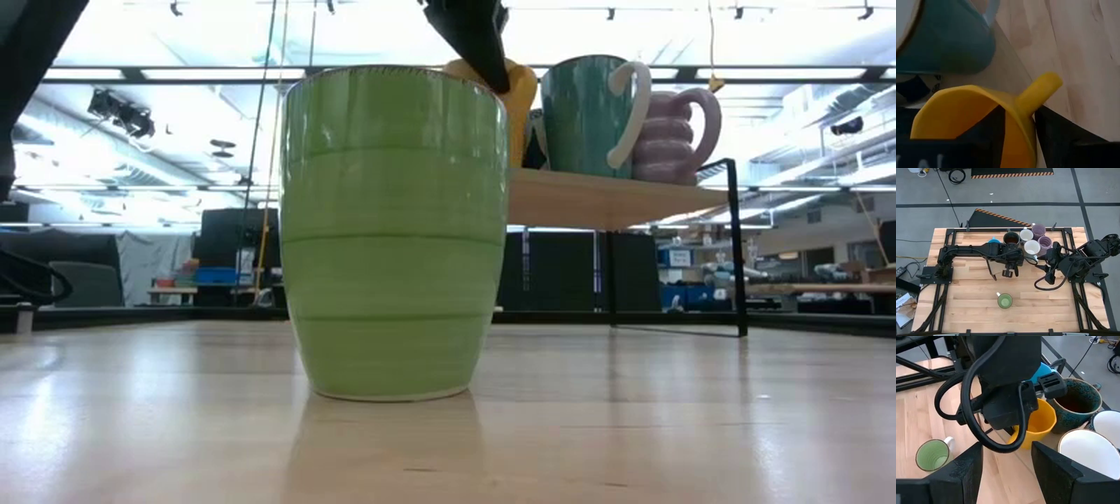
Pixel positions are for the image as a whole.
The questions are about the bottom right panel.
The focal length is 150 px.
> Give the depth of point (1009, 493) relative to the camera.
44.1 cm
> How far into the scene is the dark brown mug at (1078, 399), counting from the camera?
36.8 cm
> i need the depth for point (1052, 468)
7.8 cm
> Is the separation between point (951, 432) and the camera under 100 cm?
yes
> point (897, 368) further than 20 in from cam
yes
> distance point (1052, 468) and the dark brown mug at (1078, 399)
33.1 cm
